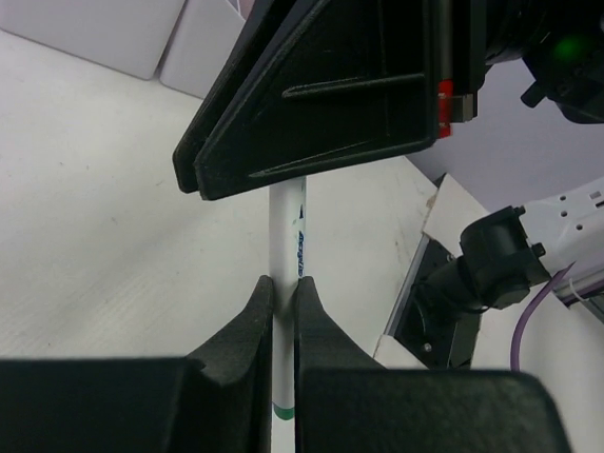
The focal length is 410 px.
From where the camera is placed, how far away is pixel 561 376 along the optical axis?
0.584m

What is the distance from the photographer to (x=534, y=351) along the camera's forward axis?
22.85 inches

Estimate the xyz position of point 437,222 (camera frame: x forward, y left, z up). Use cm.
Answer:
(62.4, -20.8, 0.5)

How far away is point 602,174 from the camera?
0.628 m

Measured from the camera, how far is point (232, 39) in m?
0.430

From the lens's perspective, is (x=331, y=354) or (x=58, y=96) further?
(x=58, y=96)

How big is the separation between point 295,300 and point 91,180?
0.996 feet

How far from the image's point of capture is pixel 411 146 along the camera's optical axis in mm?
136

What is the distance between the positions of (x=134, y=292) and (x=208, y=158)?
0.246 meters

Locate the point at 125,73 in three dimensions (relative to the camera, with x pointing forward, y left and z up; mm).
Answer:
(442, 188, 163)

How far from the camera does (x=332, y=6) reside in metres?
0.120

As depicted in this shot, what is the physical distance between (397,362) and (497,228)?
173 millimetres

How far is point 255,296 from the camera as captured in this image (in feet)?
0.390

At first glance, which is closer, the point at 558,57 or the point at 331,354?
the point at 331,354

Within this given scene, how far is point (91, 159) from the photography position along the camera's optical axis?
1.199 feet

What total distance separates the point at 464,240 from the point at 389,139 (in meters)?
0.345

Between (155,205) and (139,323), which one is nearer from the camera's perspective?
(139,323)

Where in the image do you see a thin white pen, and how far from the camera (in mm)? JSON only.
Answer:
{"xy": [285, 239], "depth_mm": 139}
